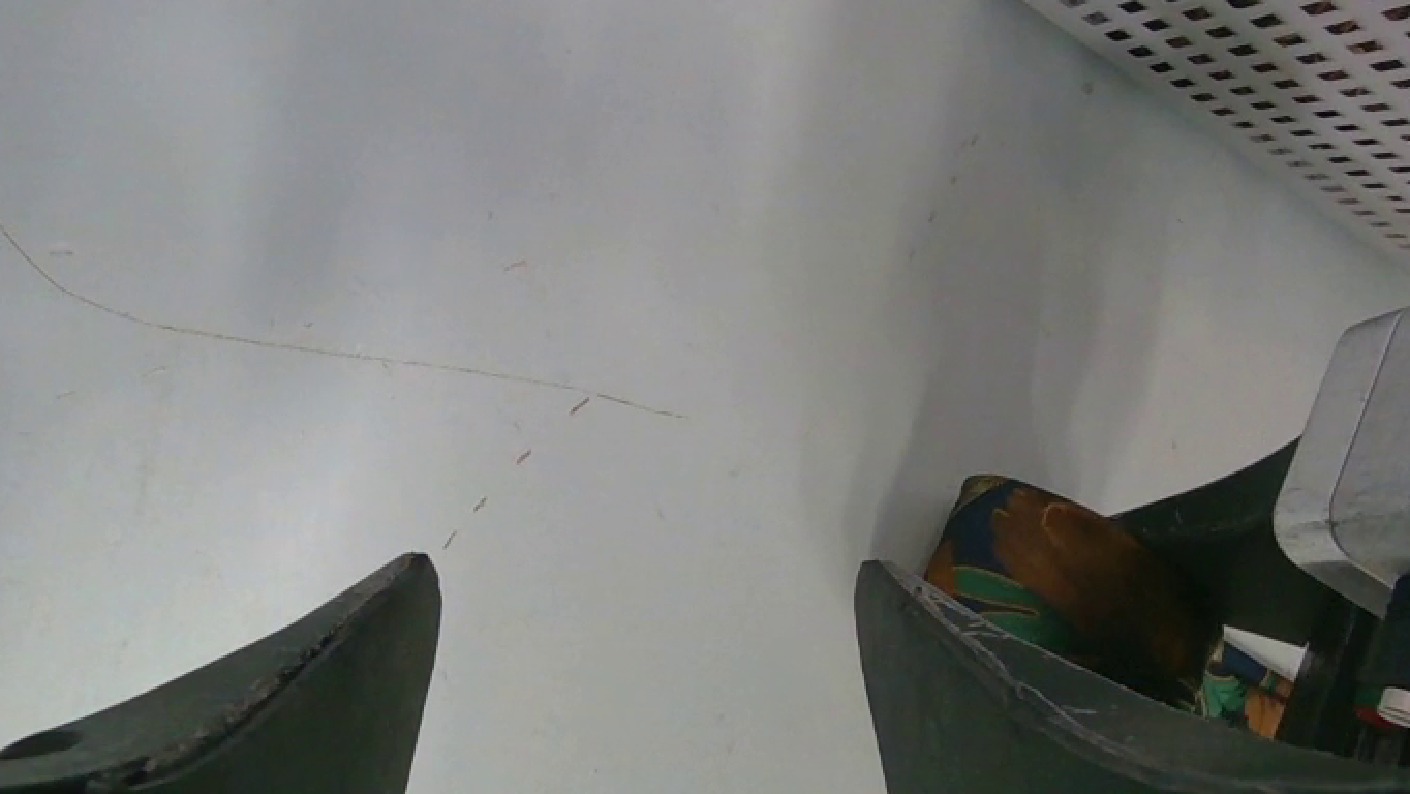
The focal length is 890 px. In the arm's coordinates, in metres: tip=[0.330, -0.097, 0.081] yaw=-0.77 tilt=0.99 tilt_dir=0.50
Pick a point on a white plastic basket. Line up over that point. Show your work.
White plastic basket: at (1351, 73)
Spot straight below the gripper: (520, 558)
Offset right in the image ≈ 0.218 m
Offset up in the image ≈ 0.132 m
Image right, in the arm's axes = (cos(yaw), sin(yaw)) = (cos(-0.77), sin(-0.77)) = (0.718, -0.696)
Image up, in the arm's axes = (-sin(yaw), cos(yaw)) = (0.696, 0.718)
Move = offset right × image right + offset up × image up = 0.218 × (0.718, -0.696) + 0.132 × (0.696, 0.718) = (0.248, -0.057) m
Target = tip + move = (0.330, -0.097) + (0.248, -0.057) = (0.578, -0.154) m
Length of the move = √(0.248² + (-0.057)²) = 0.254 m
Already lined up (within 0.02 m)? 0.254 ≥ 0.02, so no
